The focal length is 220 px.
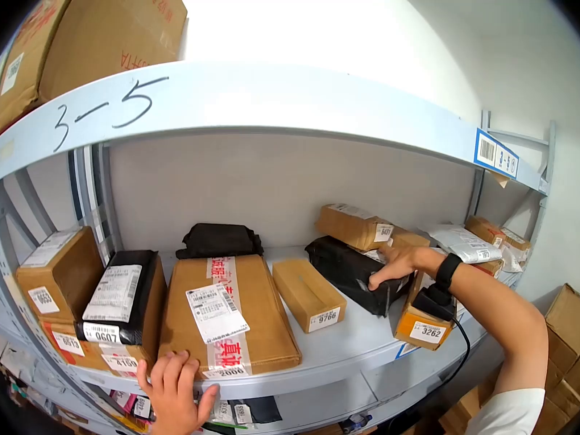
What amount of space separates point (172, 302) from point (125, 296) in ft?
0.398

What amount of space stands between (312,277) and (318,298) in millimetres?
64

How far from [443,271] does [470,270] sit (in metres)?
0.042

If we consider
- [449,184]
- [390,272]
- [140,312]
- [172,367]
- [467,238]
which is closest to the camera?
[172,367]

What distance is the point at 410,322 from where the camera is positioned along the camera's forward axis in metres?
0.293

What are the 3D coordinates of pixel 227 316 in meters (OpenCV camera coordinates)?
(-0.101, 0.158, 0.326)

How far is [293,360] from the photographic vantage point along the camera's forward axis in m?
0.254

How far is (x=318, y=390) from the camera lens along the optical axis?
521 mm

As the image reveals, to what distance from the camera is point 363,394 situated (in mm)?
487

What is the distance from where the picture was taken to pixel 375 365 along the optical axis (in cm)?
30.8

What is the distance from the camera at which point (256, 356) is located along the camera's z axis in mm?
255

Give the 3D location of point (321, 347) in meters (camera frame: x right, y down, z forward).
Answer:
(0.050, 0.207, 0.310)

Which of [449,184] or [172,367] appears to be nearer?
[172,367]

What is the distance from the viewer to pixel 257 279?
0.418 meters

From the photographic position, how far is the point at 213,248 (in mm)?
484

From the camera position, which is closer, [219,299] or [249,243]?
[219,299]

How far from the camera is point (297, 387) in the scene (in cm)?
28.9

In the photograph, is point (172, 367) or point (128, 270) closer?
point (172, 367)

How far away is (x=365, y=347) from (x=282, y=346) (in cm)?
14.2

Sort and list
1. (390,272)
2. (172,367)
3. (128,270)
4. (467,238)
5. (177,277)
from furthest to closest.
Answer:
(467,238) > (177,277) > (390,272) > (128,270) > (172,367)

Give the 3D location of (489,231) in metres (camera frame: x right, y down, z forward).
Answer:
(0.630, 0.036, 0.494)

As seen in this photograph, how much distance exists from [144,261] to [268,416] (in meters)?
0.502

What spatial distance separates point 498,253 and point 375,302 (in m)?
0.401
